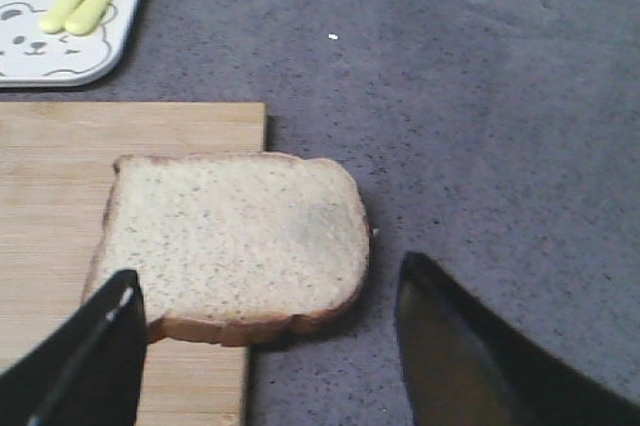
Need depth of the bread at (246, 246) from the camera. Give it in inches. 12.2 inches
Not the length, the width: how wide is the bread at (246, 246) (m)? 0.135 metres
